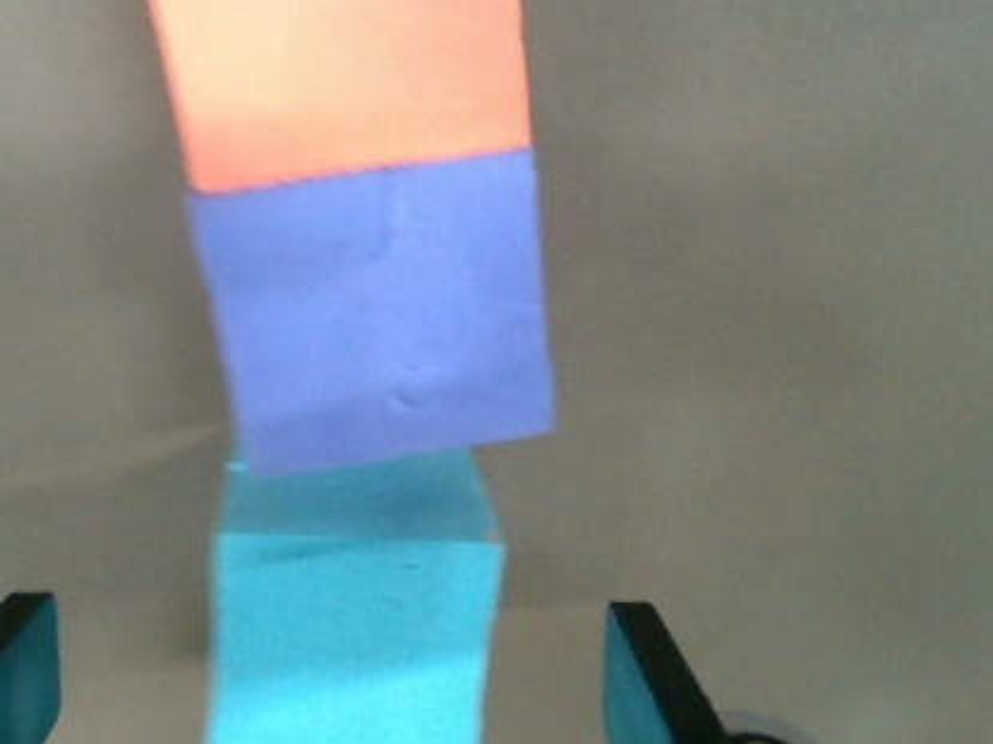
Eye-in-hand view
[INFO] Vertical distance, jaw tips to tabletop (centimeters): 9
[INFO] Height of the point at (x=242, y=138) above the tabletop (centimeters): 6
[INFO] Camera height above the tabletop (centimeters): 21
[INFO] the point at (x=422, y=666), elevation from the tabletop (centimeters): 6
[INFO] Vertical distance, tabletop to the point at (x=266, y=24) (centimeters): 6
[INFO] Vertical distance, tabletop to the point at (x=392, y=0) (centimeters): 6
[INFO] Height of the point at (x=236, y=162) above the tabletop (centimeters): 6
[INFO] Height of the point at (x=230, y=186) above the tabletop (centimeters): 6
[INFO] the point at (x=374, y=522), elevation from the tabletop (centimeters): 6
